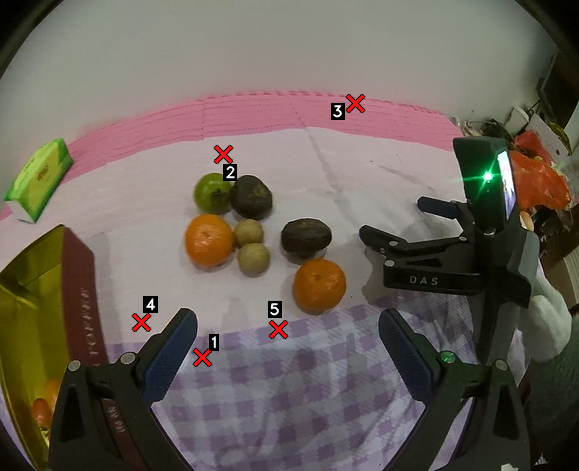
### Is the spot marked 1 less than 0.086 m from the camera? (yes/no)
No.

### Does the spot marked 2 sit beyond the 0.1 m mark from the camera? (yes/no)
Yes.

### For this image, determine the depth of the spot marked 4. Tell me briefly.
The depth is 0.146 m.

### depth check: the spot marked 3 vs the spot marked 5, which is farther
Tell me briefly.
Probably the spot marked 3.

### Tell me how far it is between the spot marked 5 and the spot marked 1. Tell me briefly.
About 0.062 m apart.

